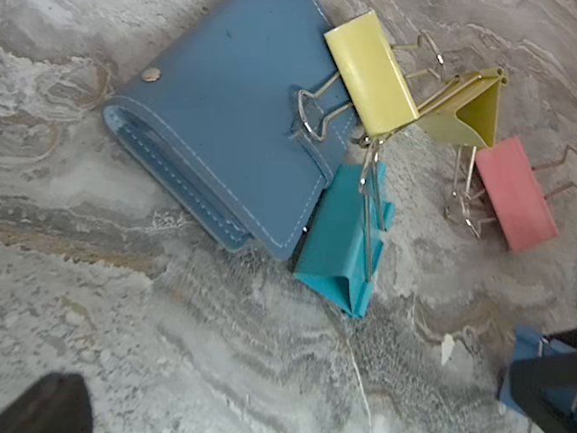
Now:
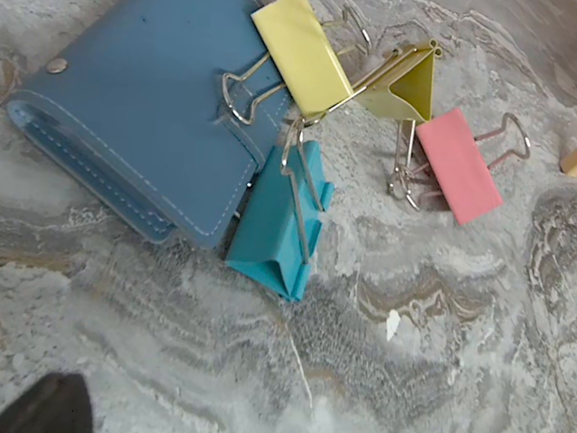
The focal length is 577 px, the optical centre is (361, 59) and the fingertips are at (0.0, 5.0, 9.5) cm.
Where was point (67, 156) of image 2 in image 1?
[154, 161]
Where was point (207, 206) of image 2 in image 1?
[280, 218]
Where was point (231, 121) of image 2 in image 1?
[304, 137]
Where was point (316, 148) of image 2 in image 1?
[381, 168]
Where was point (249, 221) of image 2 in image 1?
[315, 236]
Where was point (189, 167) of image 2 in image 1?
[264, 179]
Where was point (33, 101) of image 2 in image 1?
[129, 107]
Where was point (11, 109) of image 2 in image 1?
[107, 113]
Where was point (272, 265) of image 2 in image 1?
[340, 280]
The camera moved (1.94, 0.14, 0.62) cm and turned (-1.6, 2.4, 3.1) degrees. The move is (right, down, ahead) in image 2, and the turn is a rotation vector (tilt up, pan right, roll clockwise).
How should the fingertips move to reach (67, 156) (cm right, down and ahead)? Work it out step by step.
Match in image 1: (154, 161)
Lens distortion: small
Without the rotation = (154, 161) rotated by (1.6, -2.4, -3.1) degrees = (133, 158)
Parallax in x = 133 - 67 = 66 px
Pixels from centre = 133 - 361 = -228 px
Depth = (focal length * move right - pixels from centre * move ahead) / parallax = (577 * 1.94 - (-228) * 0.62) / 66 = (1119.38 - (-141.36)) / 66 = 1260.74 / 66 = 19.1 cm
Right of the camera ~ -9.7 cm
Down from the camera ~ 3.0 cm
From the fingertips = (right, down, depth) - fingertips = (-9.7, 3.0, 19.1) - (0.0, 5.0, 9.5) = (-9.7, -2.0, 9.6) cm
Is that point where the fingertips would close? no
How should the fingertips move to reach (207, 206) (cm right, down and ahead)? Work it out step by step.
Match in image 1: (280, 218)
Lens distortion: small
Without the rotation = (280, 218) rotated by (1.6, -2.4, -3.1) degrees = (264, 207)
Parallax in x = 264 - 207 = 57 px
Pixels from centre = 264 - 361 = -97 px
Depth = (focal length * move right - pixels from centre * move ahead) / parallax = (577 * 1.94 - (-97) * 0.62) / 57 = (1119.38 - (-60.14)) / 57 = 1179.52 / 57 = 20.7 cm
Right of the camera ~ -5.5 cm
Down from the camera ~ 4.9 cm
From the fingertips = (right, down, depth) - fingertips = (-5.5, 4.9, 20.7) - (0.0, 5.0, 9.5) = (-5.5, -0.1, 11.2) cm
Is that point where the fingertips would close? no
